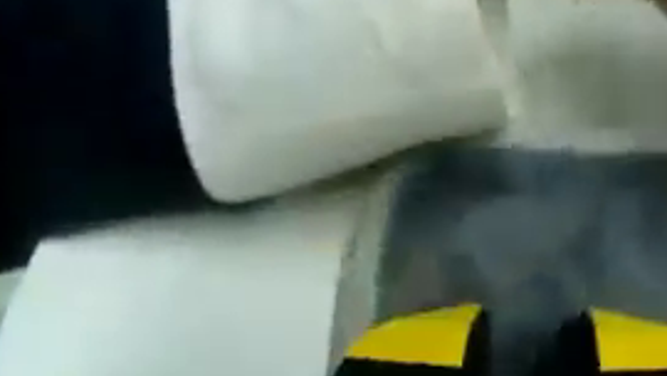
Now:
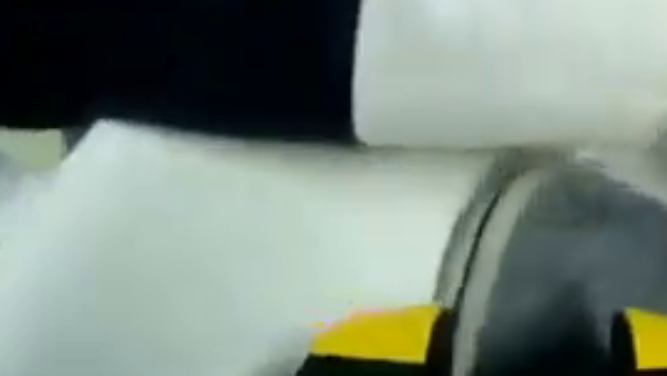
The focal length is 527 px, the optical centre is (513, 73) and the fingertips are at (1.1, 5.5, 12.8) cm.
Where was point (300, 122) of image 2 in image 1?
[162, 197]
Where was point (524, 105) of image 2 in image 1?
[342, 120]
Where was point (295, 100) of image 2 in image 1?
[149, 177]
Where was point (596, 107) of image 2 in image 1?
[410, 101]
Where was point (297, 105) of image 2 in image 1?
[153, 181]
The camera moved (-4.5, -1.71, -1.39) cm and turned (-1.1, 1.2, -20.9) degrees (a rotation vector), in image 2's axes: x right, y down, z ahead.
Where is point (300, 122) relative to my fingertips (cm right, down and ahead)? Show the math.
In image 1: (162, 197)
Lens distortion: too large to triangulate
Depth ≈ 13.8 cm
Right of the camera ≈ -5.9 cm
Down from the camera ≈ 1.4 cm
Offset = (right, down, depth) - fingertips = (-5.9, 1.4, 13.8) - (1.1, 5.5, 12.8) = (-7.0, -4.1, 1.0) cm
Between the fingers? no
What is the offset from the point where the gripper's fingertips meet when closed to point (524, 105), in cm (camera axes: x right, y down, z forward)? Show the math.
In image 1: (342, 120)
Lens distortion: small
Without the rotation = (342, 120) rotated by (1.1, -1.2, 20.9) degrees = (326, 44)
Disparity in x = 326 - 524 = -198 px
Pixels from centre = 326 - 513 = -187 px
Depth = (focal length * move right - pixels from centre * move ahead) / disparity = (527 * (-4.5) - (-187) * (-1.39)) / (-198) = (-2371.5 - 259.93) / (-198) = -2631.43 / (-198) = 13.3 cm
Right of the camera = (x - centre x) * depth / focal length = (524 - 513) * 13.3 / 527 = 0.3 cm
Down from the camera = (y - centre y) * depth / focal length = (105 - 73) * 13.3 / 527 = 0.8 cm
Offset = (right, down, depth) - fingertips = (0.3, 0.8, 13.3) - (1.1, 5.5, 12.8) = (-0.8, -4.7, 0.5) cm
Between the fingers? no
